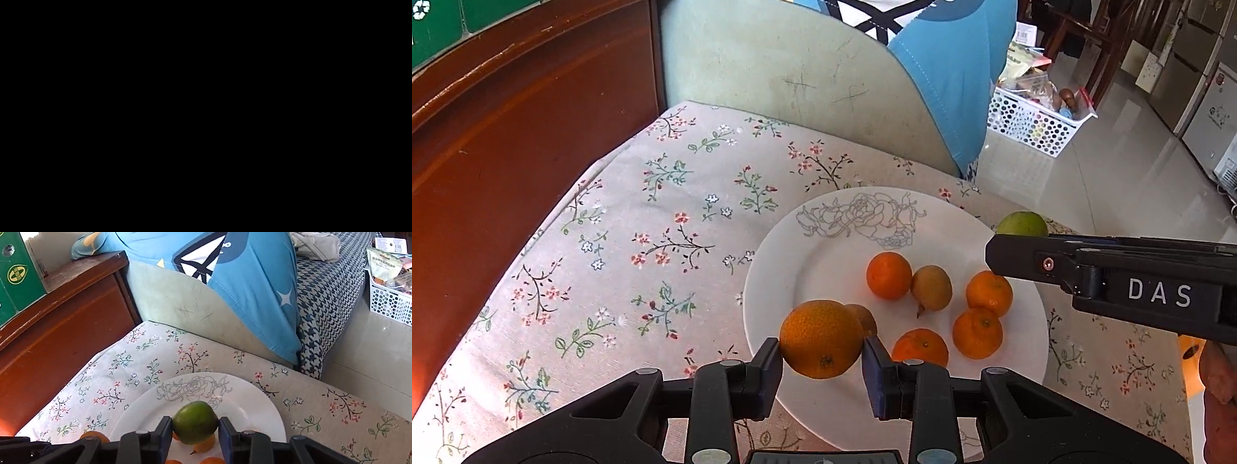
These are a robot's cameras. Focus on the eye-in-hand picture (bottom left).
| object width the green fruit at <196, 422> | 3 cm |
